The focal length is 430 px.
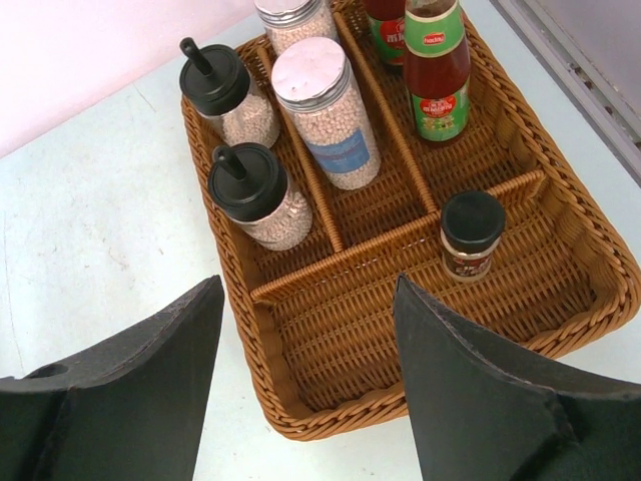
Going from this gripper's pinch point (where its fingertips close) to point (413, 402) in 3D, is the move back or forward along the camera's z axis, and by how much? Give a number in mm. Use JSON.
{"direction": "back", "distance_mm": 27}

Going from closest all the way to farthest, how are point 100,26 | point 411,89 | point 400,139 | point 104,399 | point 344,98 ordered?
point 104,399, point 344,98, point 411,89, point 400,139, point 100,26

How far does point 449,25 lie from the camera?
0.293m

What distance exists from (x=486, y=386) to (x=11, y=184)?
71.2 cm

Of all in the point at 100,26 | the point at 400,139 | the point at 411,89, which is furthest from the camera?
the point at 100,26

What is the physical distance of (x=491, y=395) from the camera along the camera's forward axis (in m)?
0.072

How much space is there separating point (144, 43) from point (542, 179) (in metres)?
0.505

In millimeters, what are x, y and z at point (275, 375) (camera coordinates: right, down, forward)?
(-37, 112, 358)

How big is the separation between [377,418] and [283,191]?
0.615ft

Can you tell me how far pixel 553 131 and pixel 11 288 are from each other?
2.124 ft

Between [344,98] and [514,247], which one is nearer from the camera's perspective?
[344,98]

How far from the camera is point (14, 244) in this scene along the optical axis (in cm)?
56.1

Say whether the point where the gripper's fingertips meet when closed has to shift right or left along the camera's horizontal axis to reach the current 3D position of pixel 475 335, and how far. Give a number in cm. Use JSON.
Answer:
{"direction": "right", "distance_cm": 3.9}

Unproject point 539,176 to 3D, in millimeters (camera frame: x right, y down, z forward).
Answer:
(170, -49, 337)

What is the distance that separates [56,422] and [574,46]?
58.4 centimetres

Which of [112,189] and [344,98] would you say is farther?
[112,189]

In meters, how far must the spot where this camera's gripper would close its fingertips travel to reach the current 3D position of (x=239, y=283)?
0.240

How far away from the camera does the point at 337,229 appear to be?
374 millimetres

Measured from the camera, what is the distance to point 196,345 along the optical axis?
0.113 m

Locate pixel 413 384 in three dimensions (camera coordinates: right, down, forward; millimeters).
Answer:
(26, 41, 122)

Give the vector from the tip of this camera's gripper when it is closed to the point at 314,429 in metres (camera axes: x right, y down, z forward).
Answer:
(0.001, 0.124, 0.173)

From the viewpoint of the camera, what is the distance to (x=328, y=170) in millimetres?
398

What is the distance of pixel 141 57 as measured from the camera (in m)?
0.573

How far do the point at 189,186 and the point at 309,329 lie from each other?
0.231 metres

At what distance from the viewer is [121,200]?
531 millimetres

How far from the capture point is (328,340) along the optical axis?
1.290 feet
